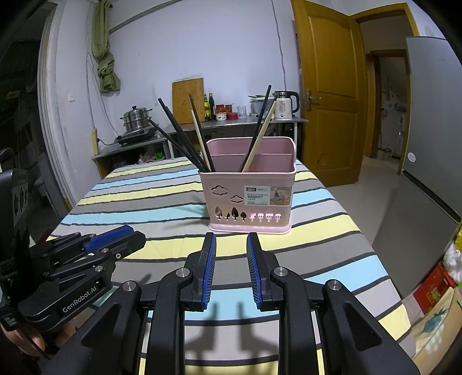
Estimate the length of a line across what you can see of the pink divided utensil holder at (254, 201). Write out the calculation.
True span ≈ 13.6 cm
Edges: (201, 183), (292, 185)
Span in pixels = √((292 − 201)² + (185 − 183)²) = 91 px
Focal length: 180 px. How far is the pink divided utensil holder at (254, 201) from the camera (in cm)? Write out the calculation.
Depth = focal length × true span / span in pixels = 180 × 13.6 / 91 = 26.9 cm
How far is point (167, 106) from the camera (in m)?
1.527
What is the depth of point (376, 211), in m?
1.263
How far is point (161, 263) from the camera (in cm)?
25.0
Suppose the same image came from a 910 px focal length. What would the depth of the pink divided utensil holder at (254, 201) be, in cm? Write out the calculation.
Depth = focal length × true span / span in pixels = 910 × 13.6 / 91 = 136.0 cm
